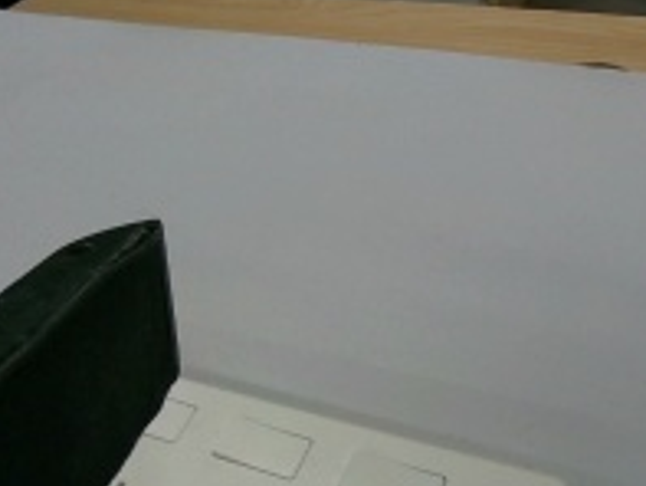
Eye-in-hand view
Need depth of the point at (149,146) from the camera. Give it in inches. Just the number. 16.6
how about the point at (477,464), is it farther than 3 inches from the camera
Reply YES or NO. YES
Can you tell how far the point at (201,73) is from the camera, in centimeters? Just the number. 47.2
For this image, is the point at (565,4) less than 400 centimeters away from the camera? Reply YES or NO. YES
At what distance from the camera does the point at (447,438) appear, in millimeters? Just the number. 242
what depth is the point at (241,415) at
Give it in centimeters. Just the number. 24.1
